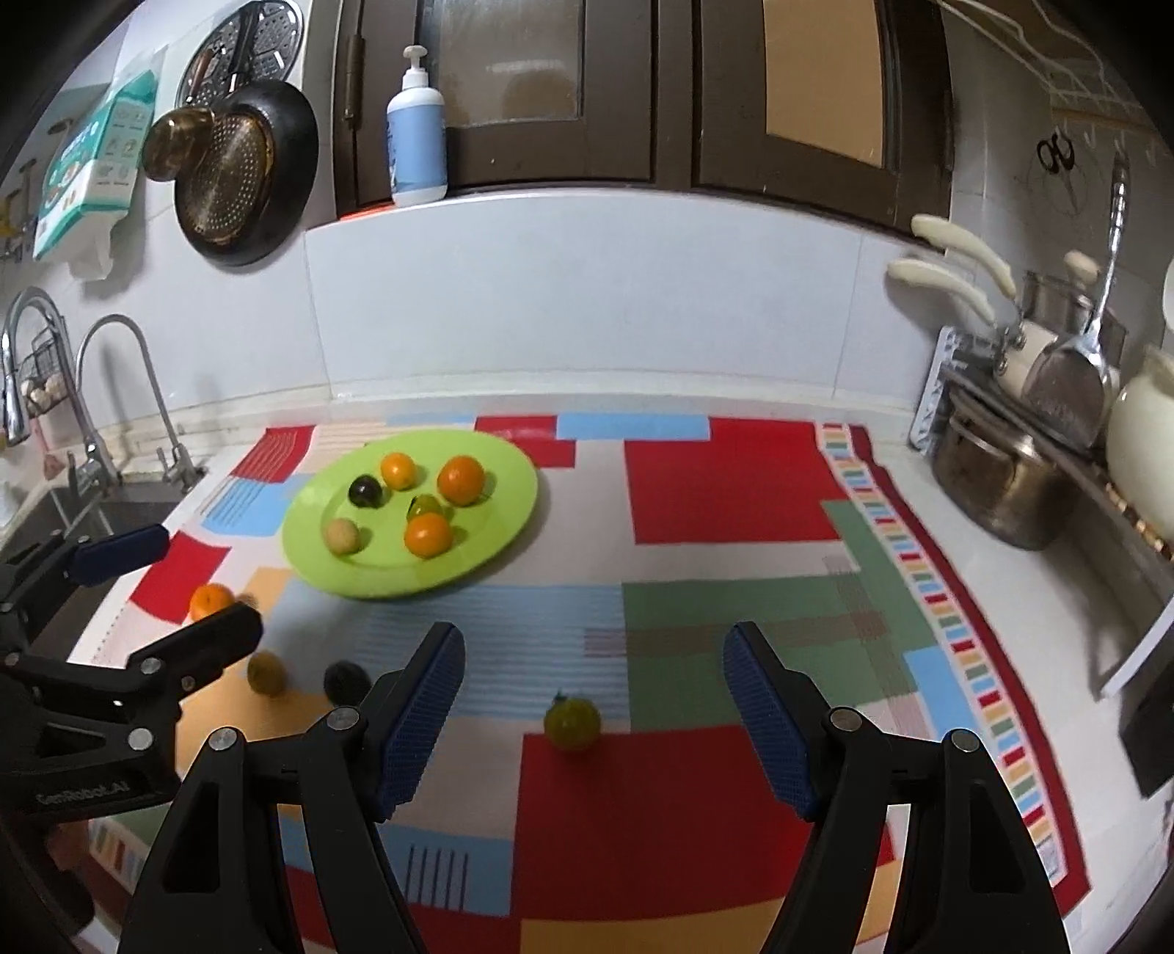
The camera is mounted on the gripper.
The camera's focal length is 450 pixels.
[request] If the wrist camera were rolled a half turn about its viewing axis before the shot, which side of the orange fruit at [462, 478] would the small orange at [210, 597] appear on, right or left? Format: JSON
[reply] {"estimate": "right"}
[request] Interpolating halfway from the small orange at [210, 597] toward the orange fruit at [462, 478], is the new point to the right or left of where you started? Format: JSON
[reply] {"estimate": "right"}
